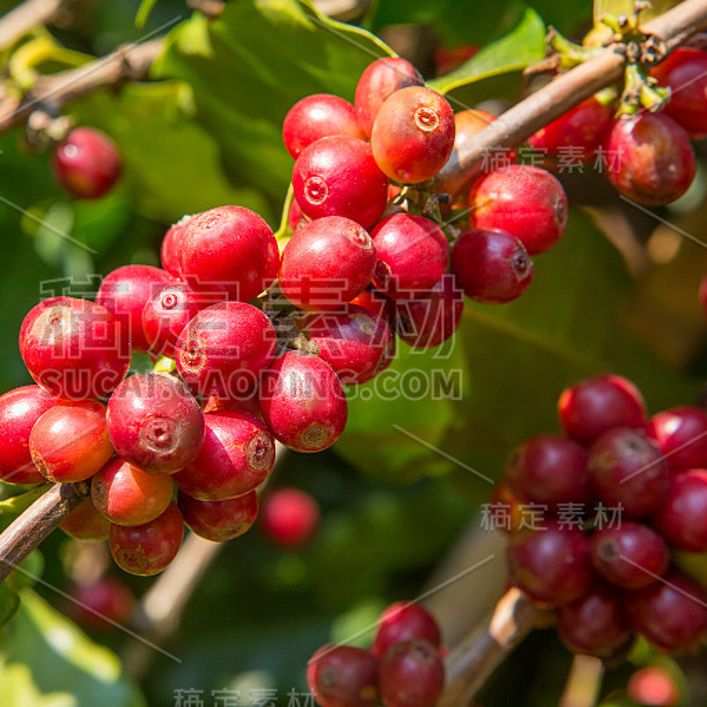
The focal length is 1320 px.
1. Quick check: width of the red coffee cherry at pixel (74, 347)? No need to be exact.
~13 mm
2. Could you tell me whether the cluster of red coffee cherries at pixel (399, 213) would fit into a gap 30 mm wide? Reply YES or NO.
NO
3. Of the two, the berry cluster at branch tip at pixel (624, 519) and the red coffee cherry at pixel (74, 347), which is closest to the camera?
the red coffee cherry
